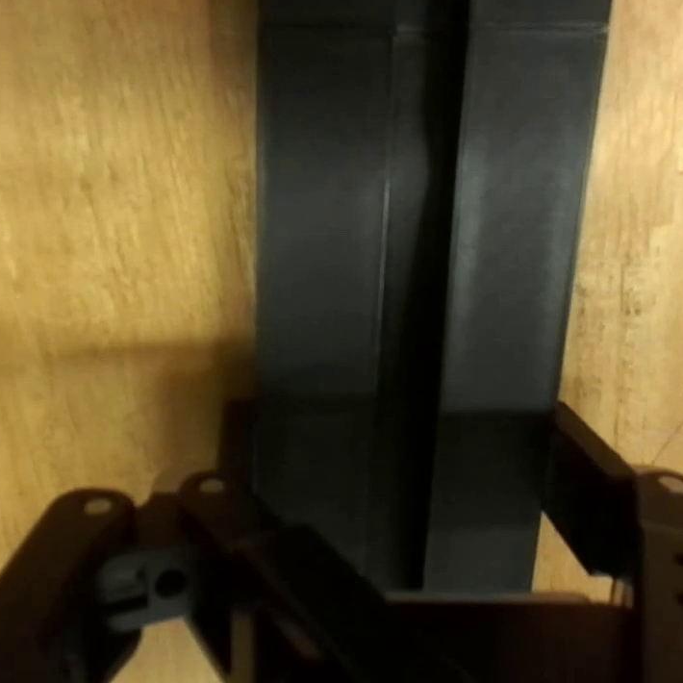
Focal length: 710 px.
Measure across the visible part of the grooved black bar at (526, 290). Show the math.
Real size ~ 2.4 cm
Opposite edges: (450, 284), (569, 294)
Size in the image = sqrt((569 - 450)**2 + (294 - 284)**2) = 119 px
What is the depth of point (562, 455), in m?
0.148
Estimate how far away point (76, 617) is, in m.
0.091
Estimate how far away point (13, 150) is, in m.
0.147
